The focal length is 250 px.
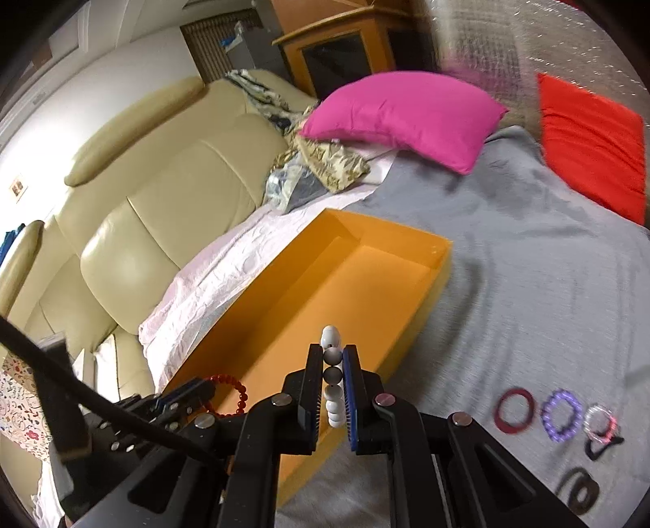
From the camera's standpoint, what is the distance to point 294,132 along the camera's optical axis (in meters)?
0.574

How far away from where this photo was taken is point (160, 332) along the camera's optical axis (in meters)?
0.429

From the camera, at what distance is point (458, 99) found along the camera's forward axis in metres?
0.324

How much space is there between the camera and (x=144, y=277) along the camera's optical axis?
0.442 m

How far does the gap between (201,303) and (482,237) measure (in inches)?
19.35

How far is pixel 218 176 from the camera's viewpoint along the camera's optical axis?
20.11 inches

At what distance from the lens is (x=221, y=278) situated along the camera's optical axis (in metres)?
0.453

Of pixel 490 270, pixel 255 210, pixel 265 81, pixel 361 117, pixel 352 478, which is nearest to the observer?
pixel 352 478

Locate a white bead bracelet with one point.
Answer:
(332,383)

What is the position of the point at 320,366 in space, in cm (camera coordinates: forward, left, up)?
(9.8, 0.4, -3.3)

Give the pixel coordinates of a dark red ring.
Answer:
[514,410]

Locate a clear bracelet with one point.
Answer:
[601, 420]

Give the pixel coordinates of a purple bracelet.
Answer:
(562, 415)

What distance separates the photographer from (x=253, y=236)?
504mm

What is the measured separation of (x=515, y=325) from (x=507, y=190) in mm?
274

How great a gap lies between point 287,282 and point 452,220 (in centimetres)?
28.4

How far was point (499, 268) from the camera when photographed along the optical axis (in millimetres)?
284

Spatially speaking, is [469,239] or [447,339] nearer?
[447,339]

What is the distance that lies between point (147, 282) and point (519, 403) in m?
0.672

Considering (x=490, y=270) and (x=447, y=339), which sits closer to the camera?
(x=447, y=339)

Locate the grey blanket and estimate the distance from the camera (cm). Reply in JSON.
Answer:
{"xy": [529, 284], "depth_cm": 25.5}

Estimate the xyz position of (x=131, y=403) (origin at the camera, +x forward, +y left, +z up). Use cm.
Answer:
(14.9, 17.4, -10.3)
